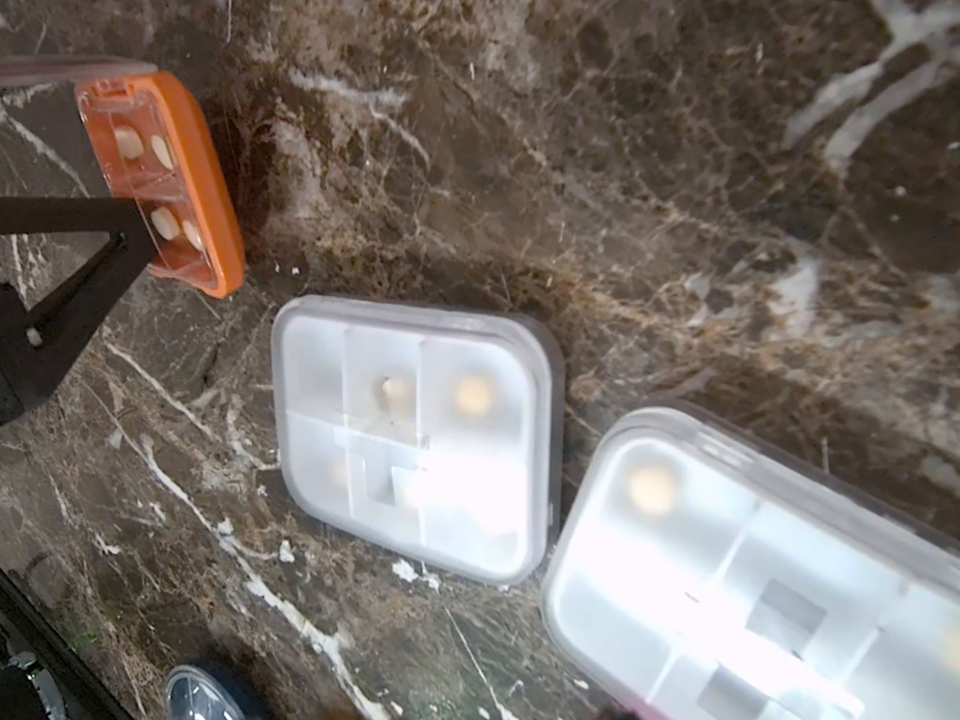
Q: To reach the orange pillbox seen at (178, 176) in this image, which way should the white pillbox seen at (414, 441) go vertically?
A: Up
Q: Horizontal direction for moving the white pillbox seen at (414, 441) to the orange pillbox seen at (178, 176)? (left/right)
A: Left
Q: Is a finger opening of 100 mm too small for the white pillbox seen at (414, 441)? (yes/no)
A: No
